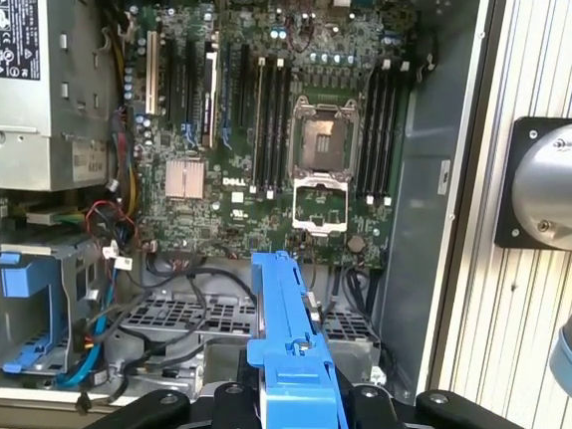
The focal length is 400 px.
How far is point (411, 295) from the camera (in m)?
0.411
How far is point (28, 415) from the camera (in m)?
0.366
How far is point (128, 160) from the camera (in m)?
0.400
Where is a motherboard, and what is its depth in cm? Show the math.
Pixel: (265, 107)
Endpoints: (129, 118), (402, 135)
Apparent size = sqrt((402 - 129)^2 + (135 - 118)^2) = 274 px
Real size ≈ 32.1 cm
Distance from the camera = focal length * real size / apparent size = 400 * 32.1 / 274 = 46.9 cm
